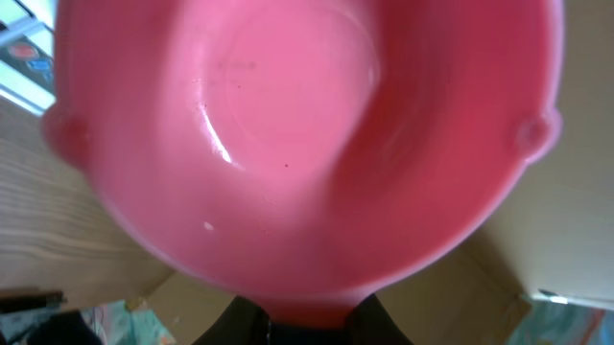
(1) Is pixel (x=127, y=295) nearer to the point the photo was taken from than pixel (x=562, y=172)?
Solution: No
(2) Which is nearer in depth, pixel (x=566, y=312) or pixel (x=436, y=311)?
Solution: Pixel (x=436, y=311)
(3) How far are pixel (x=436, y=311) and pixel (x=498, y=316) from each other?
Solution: 169 millimetres
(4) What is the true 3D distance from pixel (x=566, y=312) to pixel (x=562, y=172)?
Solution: 2355 millimetres
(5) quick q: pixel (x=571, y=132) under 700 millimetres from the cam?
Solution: Yes
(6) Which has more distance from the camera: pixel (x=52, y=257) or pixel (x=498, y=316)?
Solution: Pixel (x=498, y=316)
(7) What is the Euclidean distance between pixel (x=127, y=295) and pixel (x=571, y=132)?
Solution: 943 millimetres
